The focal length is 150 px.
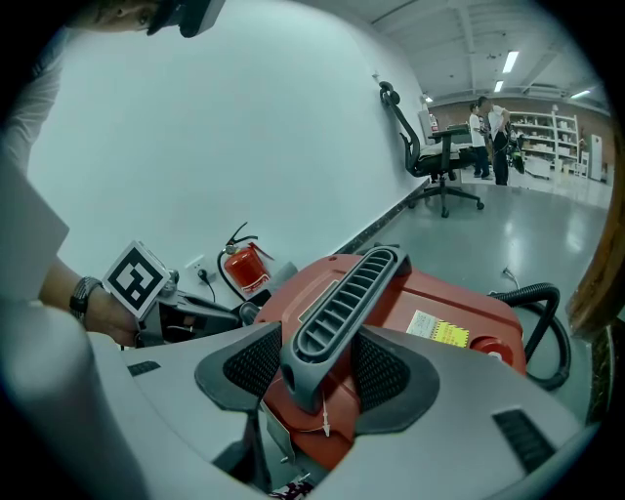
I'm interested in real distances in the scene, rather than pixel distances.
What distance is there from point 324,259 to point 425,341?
5.99 inches

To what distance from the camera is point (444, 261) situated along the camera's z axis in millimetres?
619

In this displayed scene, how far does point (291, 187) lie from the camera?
25.56 inches

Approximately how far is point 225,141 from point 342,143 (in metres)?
0.63

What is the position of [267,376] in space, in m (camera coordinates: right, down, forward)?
(-0.033, 0.088, 0.083)

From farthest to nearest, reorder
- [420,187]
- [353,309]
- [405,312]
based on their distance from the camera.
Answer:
1. [420,187]
2. [405,312]
3. [353,309]

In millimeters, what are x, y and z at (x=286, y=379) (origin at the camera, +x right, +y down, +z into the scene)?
(-18, 85, 78)

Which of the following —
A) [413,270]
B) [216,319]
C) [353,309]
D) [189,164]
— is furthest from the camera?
[189,164]

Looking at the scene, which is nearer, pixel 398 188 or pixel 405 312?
pixel 405 312

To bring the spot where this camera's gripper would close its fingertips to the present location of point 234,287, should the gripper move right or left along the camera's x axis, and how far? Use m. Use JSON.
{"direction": "left", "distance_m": 0.305}

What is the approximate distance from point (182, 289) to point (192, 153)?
1.717 feet

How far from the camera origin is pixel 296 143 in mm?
608

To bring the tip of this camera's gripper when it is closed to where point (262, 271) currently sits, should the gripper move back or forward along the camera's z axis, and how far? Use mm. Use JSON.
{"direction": "forward", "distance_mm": 418}

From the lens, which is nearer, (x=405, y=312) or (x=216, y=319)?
(x=405, y=312)

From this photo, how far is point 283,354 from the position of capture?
8.7 cm

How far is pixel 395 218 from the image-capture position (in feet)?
3.91

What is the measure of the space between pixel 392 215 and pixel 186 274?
1.43 m

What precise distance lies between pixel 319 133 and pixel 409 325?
0.89 m

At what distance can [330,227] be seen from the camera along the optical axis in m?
0.83

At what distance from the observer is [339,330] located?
8.9 cm

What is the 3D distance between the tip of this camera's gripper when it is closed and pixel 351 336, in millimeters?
37

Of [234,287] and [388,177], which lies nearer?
[234,287]

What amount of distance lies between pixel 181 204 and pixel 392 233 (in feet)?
4.02

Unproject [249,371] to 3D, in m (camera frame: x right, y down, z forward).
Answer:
(-0.038, 0.071, 0.068)

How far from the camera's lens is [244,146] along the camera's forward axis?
1.621ft

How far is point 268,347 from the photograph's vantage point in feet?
0.29

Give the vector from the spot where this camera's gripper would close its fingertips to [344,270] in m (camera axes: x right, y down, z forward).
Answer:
(0.042, -0.031, 0.063)
